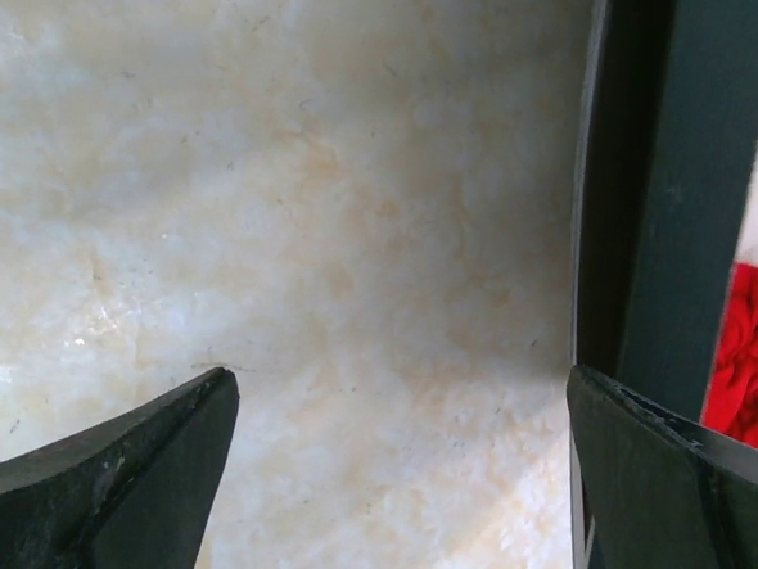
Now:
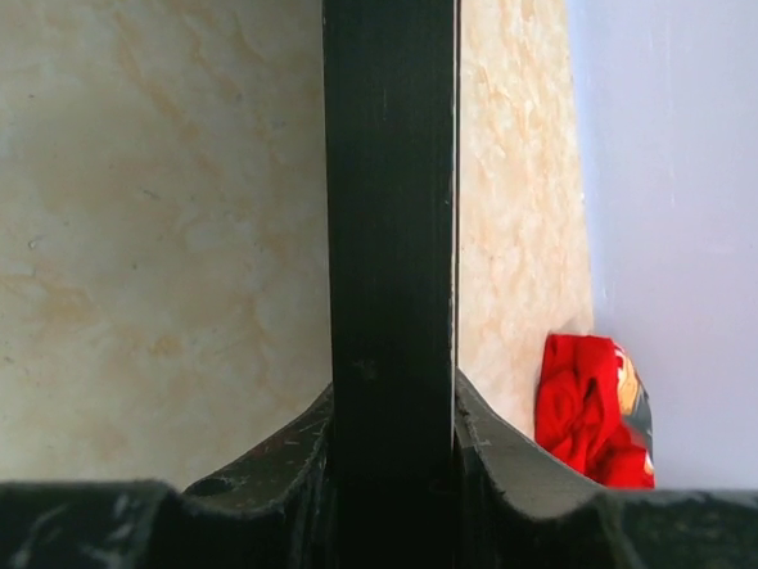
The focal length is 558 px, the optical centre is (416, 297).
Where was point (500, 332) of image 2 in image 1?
hidden
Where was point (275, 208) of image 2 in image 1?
[488, 95]
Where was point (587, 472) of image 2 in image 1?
[745, 407]
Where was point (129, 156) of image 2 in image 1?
[378, 33]
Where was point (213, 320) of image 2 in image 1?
[427, 193]
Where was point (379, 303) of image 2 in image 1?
[695, 114]
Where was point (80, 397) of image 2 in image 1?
[324, 242]
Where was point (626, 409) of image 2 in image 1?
out of view
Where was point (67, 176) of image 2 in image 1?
[332, 48]
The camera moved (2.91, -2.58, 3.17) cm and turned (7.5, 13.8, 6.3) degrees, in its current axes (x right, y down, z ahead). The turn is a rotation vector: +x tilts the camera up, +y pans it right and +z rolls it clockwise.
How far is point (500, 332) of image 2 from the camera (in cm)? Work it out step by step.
In image 1: hidden, so can't triangulate
Depth ≈ 51.5 cm
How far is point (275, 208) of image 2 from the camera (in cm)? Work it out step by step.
In image 1: (488, 95)
Lens distortion: small
Without the rotation = (488, 95) rotated by (-7.5, -13.8, -6.3) degrees = (335, 175)
Parallax in x = 335 − 275 = 60 px
Pixels from centre = 335 − 416 = -81 px
Depth = (focal length × move right − pixels from centre × move ahead) ÷ parallax = (558 × 2.91 − (-81) × 3.17) ÷ 60 = (1623.78 − (-256.77)) ÷ 60 = 1880.55 ÷ 60 = 31.3 cm
